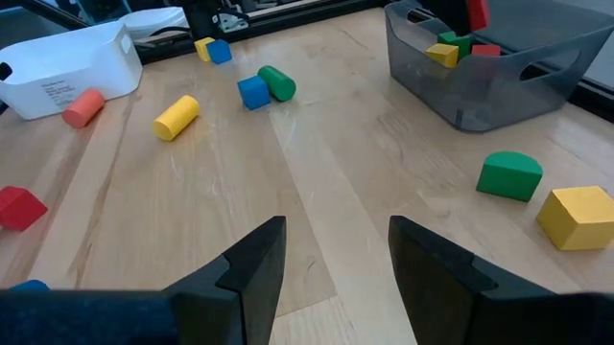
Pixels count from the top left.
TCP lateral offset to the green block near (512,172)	142 mm right
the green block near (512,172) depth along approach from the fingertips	121 mm
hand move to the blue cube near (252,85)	81 mm left; 23 mm up; 311 mm forward
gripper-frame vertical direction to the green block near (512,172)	down
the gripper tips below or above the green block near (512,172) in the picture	below
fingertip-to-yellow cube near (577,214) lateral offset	158 mm right
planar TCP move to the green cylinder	46 mm left; 26 mm up
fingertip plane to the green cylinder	315 mm
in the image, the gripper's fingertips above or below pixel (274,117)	below
